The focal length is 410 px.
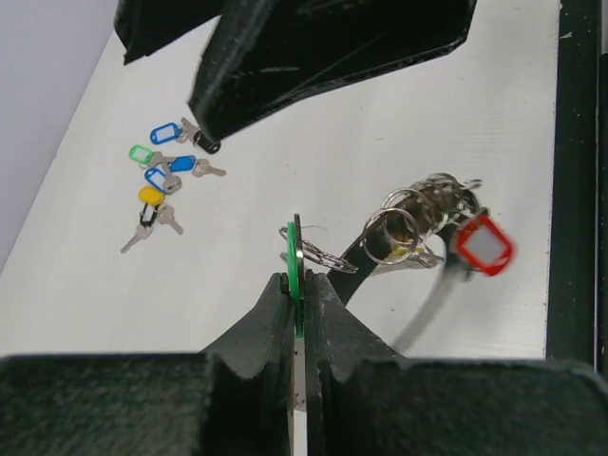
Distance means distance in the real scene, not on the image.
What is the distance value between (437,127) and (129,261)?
40.2 centimetres

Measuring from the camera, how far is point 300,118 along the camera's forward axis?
1.663 feet

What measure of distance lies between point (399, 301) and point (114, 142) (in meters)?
0.484

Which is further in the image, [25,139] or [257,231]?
[25,139]

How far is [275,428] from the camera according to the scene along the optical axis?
0.053m

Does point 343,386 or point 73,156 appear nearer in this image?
point 343,386

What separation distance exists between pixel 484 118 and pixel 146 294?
426mm

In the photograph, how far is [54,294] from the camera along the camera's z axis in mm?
550

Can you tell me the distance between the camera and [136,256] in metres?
0.523

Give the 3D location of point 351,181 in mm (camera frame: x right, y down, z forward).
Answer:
(51, -50, 449)

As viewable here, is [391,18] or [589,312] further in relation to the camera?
[589,312]

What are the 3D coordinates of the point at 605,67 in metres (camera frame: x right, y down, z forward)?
(0.294, -0.156, 0.395)

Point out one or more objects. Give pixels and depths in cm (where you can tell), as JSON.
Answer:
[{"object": "keyring", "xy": [438, 290]}, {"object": "key", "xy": [484, 243], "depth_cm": 35.9}]

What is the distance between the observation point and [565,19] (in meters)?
0.428

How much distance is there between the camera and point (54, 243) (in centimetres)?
58.6

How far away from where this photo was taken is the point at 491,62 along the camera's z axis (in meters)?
0.441

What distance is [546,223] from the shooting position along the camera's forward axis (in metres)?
0.362

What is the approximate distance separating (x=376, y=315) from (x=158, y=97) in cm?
46.4
